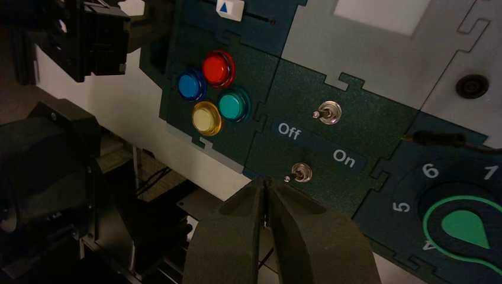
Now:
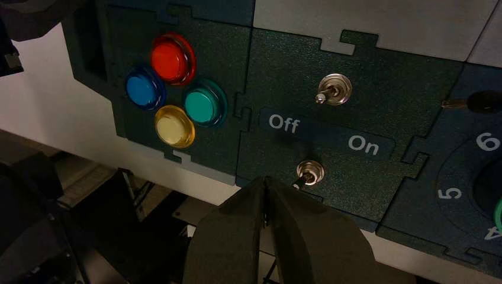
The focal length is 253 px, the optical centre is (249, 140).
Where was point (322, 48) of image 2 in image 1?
[326, 82]
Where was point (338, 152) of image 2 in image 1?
[325, 160]
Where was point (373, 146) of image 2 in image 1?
[351, 160]
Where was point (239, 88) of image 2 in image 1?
[261, 99]
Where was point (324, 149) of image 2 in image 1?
[315, 156]
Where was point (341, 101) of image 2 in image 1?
[333, 121]
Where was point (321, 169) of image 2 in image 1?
[310, 171]
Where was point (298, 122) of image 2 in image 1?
[300, 132]
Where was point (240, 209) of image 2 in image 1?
on the gripper
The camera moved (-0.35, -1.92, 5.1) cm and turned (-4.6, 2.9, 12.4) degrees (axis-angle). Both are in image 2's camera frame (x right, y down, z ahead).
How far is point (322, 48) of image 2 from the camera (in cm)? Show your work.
Match in image 1: (326, 82)
Lens distortion: small
Corrected for the turn = (326, 82) rotated by (4.6, -2.9, -12.4) degrees = (297, 47)
Parallax in x = 297 - 322 = -25 px
Pixels from centre = 297 - 249 = 48 px
Depth = (focal length * move right - pixels from centre * move ahead) / parallax = (253 * (-0.35) - 48 * 5.1) / (-25) = (-88.55 - 244.8) / (-25) = -333.35 / (-25) = 13.3 cm
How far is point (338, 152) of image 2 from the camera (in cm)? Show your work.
Match in image 1: (325, 160)
Lens distortion: small
Corrected for the turn = (325, 160) rotated by (4.6, -2.9, -12.4) degrees = (312, 125)
Parallax in y = 125 - 152 = -27 px
Pixels from centre = 125 - 140 = -15 px
Depth = (focal length * move down - pixels from centre * move ahead) / parallax = (253 * (-1.92) - (-15) * 5.1) / (-27) = (-485.76 - (-76.5)) / (-27) = -409.26 / (-27) = 15.2 cm
